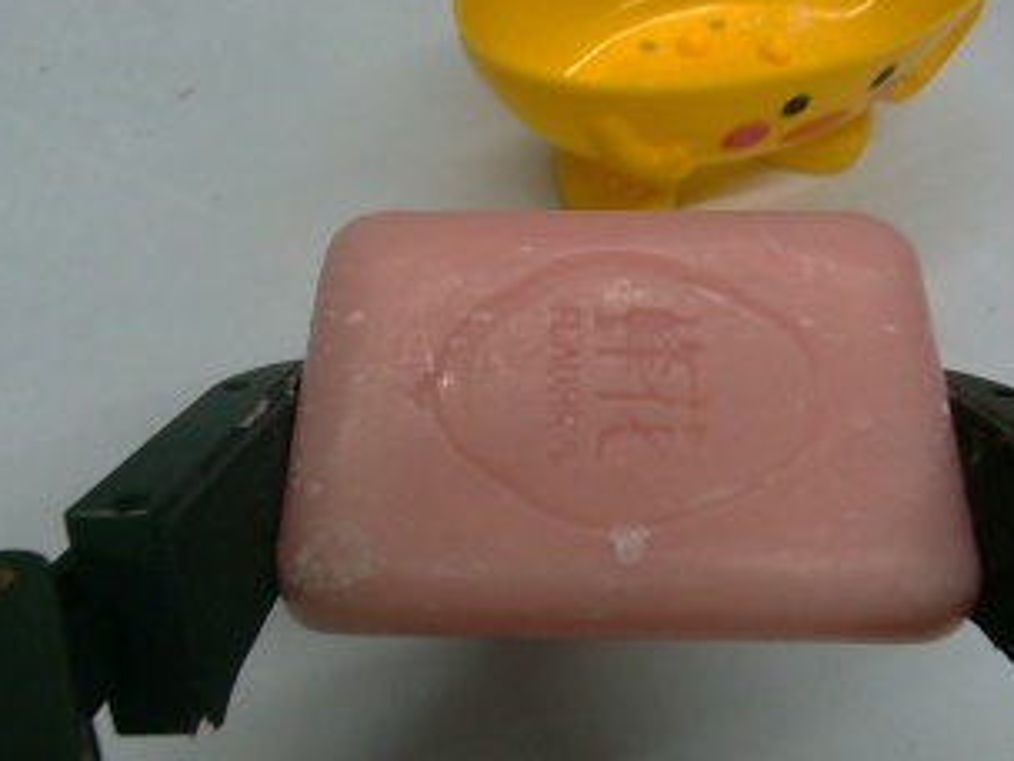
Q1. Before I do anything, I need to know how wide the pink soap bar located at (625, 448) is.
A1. 1.9 in

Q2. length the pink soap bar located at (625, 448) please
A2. 2.9 in

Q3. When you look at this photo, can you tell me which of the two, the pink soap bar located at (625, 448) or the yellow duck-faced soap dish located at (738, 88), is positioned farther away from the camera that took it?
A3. The yellow duck-faced soap dish

